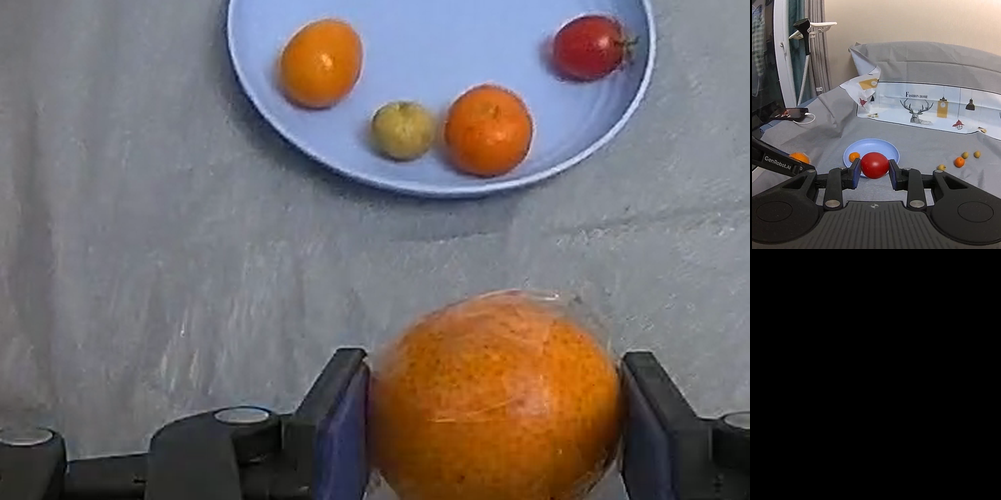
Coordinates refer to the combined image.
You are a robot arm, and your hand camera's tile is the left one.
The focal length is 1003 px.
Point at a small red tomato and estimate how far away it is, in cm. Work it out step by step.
Position in the image: (592, 49)
Edges: (560, 78), (618, 19)
Apparent size = sqrt((618 - 560)^2 + (78 - 19)^2) = 83 px
Physical size ≈ 3.7 cm
Distance from the camera = focal length * physical size / apparent size = 1003 * 3.7 / 83 = 44.7 cm
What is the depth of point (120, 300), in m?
0.363
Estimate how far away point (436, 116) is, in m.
0.426
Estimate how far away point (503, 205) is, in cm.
40.5
